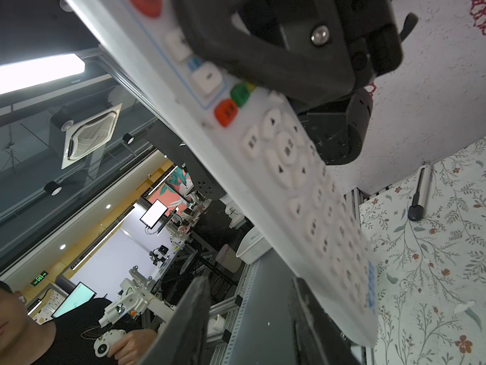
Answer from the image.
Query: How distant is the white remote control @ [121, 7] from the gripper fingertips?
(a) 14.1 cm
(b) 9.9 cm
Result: b
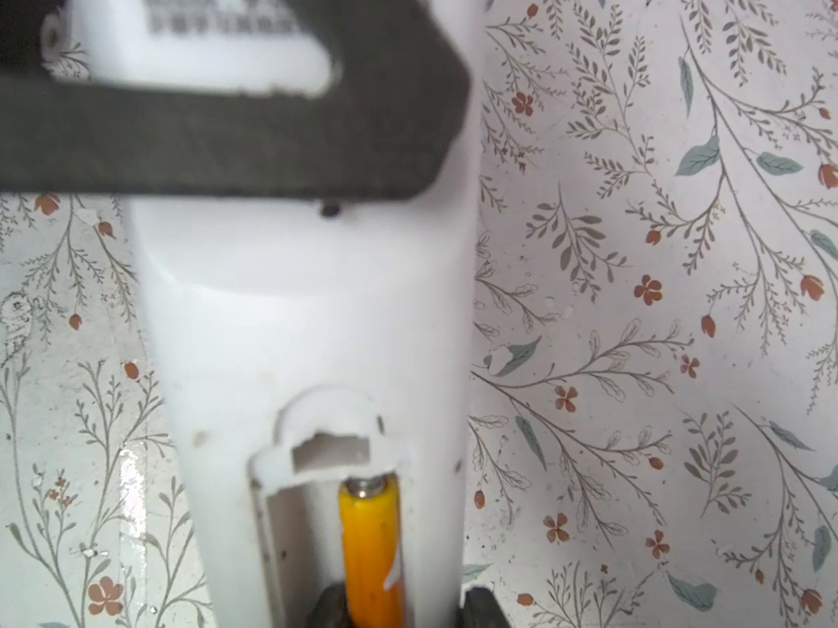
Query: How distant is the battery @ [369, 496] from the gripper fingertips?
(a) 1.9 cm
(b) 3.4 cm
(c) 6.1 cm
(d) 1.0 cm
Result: b
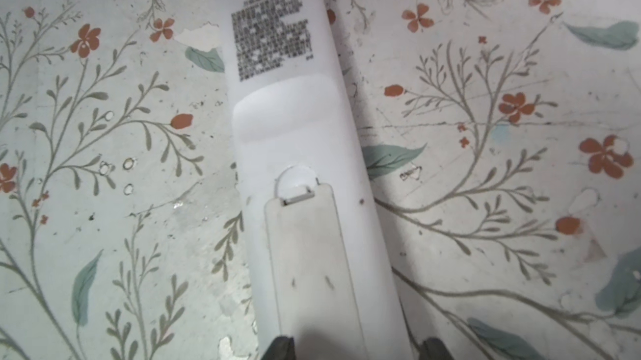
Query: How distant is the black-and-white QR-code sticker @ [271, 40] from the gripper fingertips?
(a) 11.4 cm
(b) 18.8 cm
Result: a
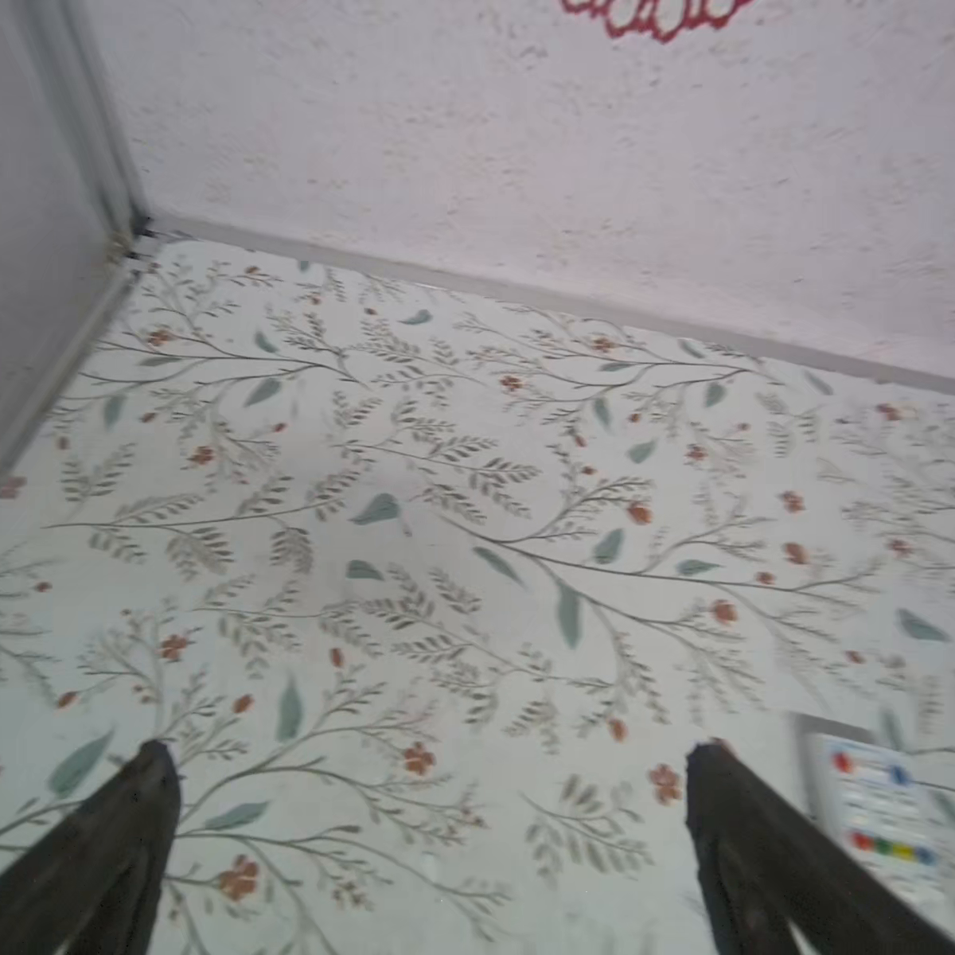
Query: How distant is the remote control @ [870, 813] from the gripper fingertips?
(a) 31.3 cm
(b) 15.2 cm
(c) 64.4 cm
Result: a
